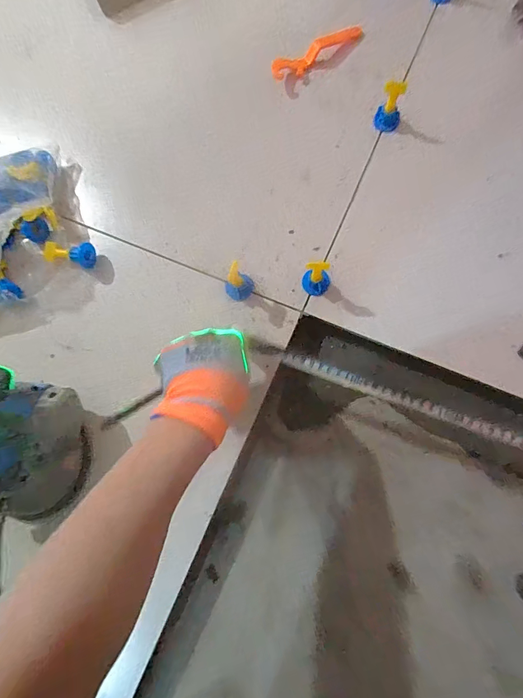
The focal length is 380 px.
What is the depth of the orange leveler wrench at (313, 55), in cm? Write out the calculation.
Edge pixels: (272, 76), (363, 31)
Actual span parallel to the image plane ≈ 13.9 cm
Apparent span = √((363 − 272)² + (76 − 31)²) = 102 px
Distance from the camera = focal length × actual span ÷ apparent span = 380 × 13.9 ÷ 102 = 51.8 cm
